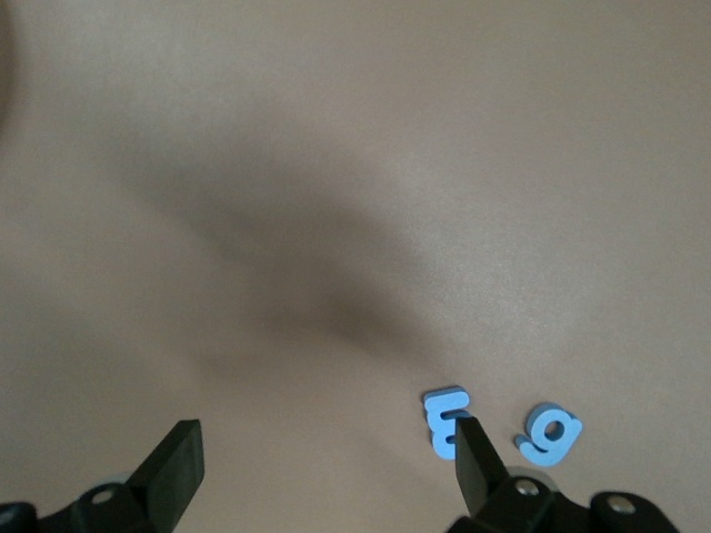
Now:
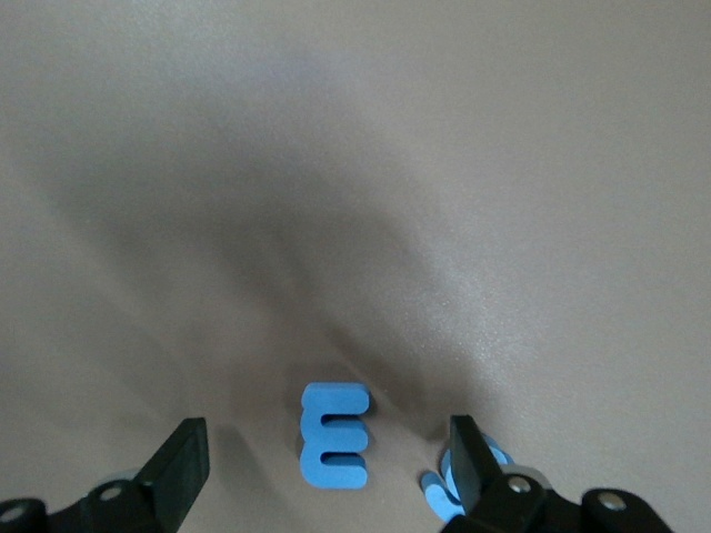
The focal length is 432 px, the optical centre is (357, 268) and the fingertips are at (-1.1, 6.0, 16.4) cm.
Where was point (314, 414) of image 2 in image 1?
[435, 414]
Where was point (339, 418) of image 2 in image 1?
[451, 413]
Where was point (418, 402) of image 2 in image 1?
[498, 389]
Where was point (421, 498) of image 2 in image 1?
[518, 453]
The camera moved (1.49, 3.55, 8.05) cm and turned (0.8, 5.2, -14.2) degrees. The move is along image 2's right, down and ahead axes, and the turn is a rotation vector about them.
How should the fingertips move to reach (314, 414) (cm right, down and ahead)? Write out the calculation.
Same point in image 1: (435, 414)
Lens distortion: small
Corrected for the turn = (435, 414) rotated by (-0.8, -5.2, 14.2) degrees = (357, 429)
Disparity in x = 357 - 314 = 43 px
Pixels from centre = 357 - 357 = 0 px
Depth = (focal length * move right - pixels from centre * move ahead) / disparity = (432 * 1.49 - 0 * 8.05) / 43 = (643.68 - 0) / 43 = 643.68 / 43 = 15.0 cm
Right of the camera = (x - centre x) * depth / focal length = (314 - 357) * 15.0 / 432 = -1.5 cm
Down from the camera = (y - centre y) * depth / focal length = (414 - 268) * 15.0 / 432 = 5.1 cm
Offset = (right, down, depth) - fingertips = (-1.5, 5.1, 15.0) - (-1.1, 6.0, 16.4) = (-0.4, -0.9, -1.4) cm
Would the fingertips close on that exact spot? maybe
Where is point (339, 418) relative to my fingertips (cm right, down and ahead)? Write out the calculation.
Same point in image 1: (451, 413)
Lens distortion: small
Corrected for the turn = (451, 413) rotated by (-0.8, -5.2, 14.2) degrees = (373, 432)
Disparity in x = 373 - 339 = 34 px
Pixels from centre = 373 - 357 = 16 px
Depth = (focal length * move right - pixels from centre * move ahead) / disparity = (432 * 1.49 - 16 * 8.05) / 34 = (643.68 - 128.8) / 34 = 514.88 / 34 = 15.1 cm
Right of the camera = (x - centre x) * depth / focal length = (339 - 357) * 15.1 / 432 = -0.6 cm
Down from the camera = (y - centre y) * depth / focal length = (418 - 268) * 15.1 / 432 = 5.2 cm
Offset = (right, down, depth) - fingertips = (-0.6, 5.2, 15.1) - (-1.1, 6.0, 16.4) = (0.5, -0.8, -1.3) cm
Would the fingertips close on that exact spot? yes
